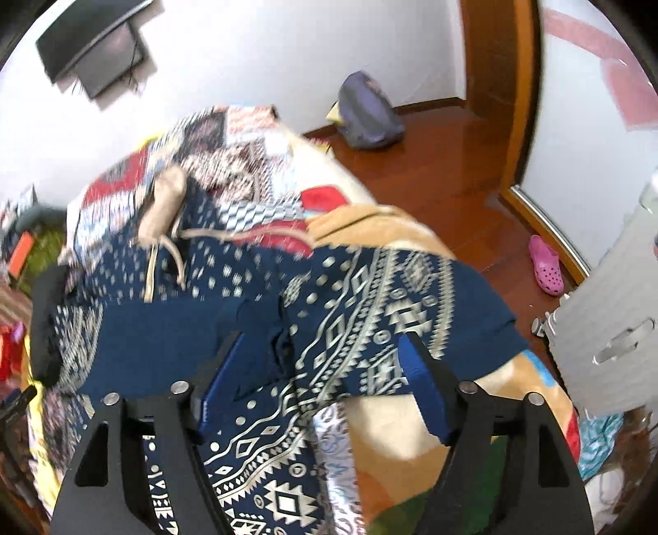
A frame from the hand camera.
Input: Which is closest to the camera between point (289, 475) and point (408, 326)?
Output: Point (289, 475).
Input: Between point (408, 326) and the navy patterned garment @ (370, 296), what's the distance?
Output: 1.8 inches.
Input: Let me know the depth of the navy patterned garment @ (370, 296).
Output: 9.2 inches.
